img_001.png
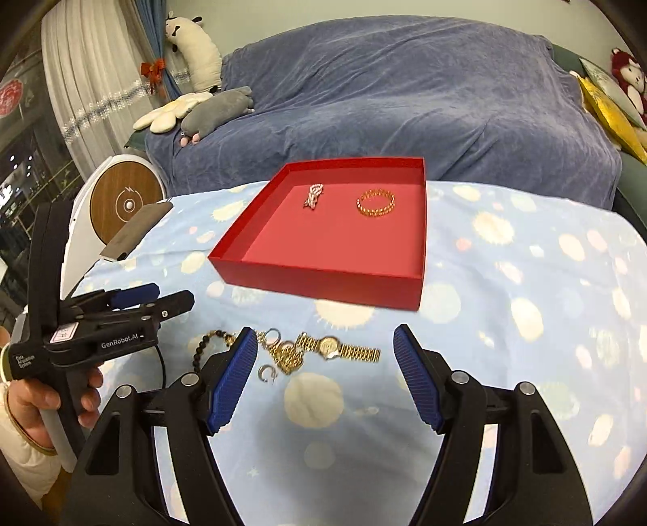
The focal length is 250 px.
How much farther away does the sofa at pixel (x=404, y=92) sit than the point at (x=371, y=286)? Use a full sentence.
The front-to-back separation from the point at (x=371, y=286) back to the sofa at pixel (x=404, y=92) is 62.4 cm.

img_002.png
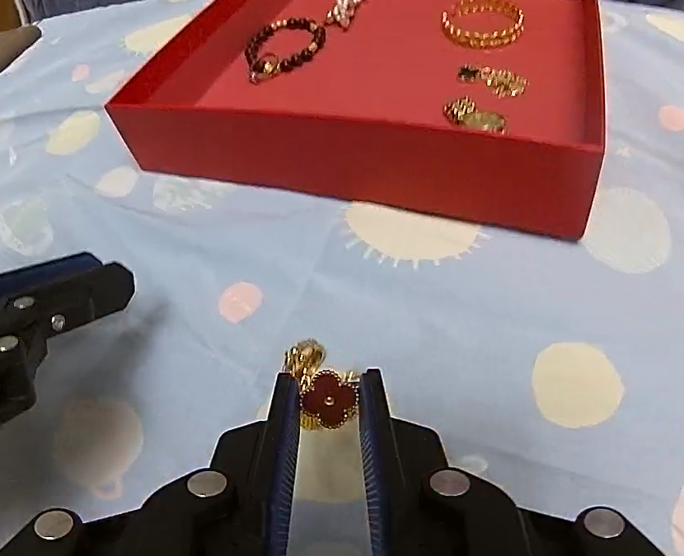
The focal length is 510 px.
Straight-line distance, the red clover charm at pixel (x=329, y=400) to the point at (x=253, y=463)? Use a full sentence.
The Euclidean distance from the red clover charm at pixel (x=329, y=400) to the point at (x=253, y=463) measures 4.7 cm.

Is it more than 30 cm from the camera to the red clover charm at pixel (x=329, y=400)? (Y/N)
N.

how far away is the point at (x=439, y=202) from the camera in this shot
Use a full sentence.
The z-distance from the camera to the point at (x=439, y=202) is 20.9 cm.

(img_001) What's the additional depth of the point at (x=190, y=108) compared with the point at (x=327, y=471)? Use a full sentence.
The distance from the camera to the point at (x=190, y=108) exceeds that to the point at (x=327, y=471) by 84.7 cm.

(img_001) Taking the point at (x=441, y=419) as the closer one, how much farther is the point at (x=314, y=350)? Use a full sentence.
From the viewpoint, the point at (x=314, y=350) is farther than the point at (x=441, y=419) by approximately 16.3 cm.

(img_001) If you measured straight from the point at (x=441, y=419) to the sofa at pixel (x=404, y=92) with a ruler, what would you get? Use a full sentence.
The actual distance between the point at (x=441, y=419) and the sofa at pixel (x=404, y=92) is close to 114.3 cm.

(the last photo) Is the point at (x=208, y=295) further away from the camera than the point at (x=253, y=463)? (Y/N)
Y.

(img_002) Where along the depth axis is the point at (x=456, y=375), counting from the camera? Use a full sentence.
From where the picture was taken, the point at (x=456, y=375) is about 17.6 cm away.

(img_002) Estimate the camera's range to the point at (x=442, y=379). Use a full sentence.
As far as I can tell, the point at (x=442, y=379) is 17.6 cm from the camera.

